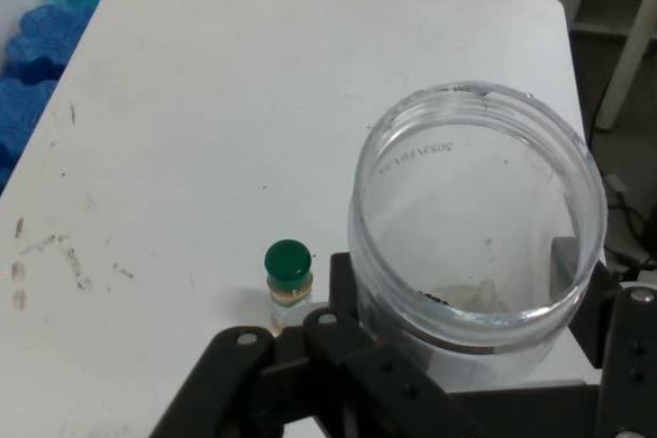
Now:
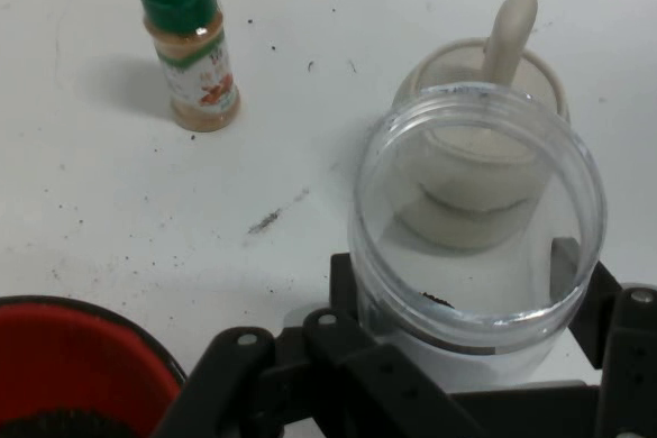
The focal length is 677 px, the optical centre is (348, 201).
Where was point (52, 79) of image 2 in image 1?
[191, 304]
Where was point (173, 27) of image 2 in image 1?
[286, 289]
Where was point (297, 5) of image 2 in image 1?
[343, 242]
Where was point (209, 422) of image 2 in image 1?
on the gripper
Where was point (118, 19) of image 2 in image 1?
[229, 259]
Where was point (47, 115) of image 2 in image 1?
[191, 330]
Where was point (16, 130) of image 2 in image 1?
[173, 342]
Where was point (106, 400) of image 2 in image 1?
out of view
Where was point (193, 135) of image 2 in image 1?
hidden
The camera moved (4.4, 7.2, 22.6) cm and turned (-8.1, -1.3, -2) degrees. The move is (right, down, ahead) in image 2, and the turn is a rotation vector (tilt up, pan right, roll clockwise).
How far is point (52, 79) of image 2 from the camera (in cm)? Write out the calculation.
In image 1: (191, 304)
Lens distortion: small
Corrected for the turn = (191, 304) rotated by (8.1, 1.3, 2) degrees = (207, 202)
Parallax in x = 207 - 52 = 155 px
Pixels from centre = 207 - 348 = -141 px
Depth = (focal length · move right - pixels from centre · move ahead) / parallax = (677 · 4.4 - (-141) · 22.6) / 155 = (2978.8 - (-3186.6)) / 155 = 6165.4 / 155 = 39.8 cm
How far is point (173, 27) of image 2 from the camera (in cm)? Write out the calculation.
In image 1: (286, 289)
Lens distortion: small
Corrected for the turn = (286, 289) rotated by (8.1, 1.3, 2) degrees = (301, 191)
Parallax in y = 191 - 27 = 164 px
Pixels from centre = 191 - 201 = -10 px
Depth = (focal length · move down - pixels from centre · move ahead) / parallax = (677 · 7.2 - (-10) · 22.6) / 164 = (4874.4 - (-226)) / 164 = 5100.4 / 164 = 31.1 cm
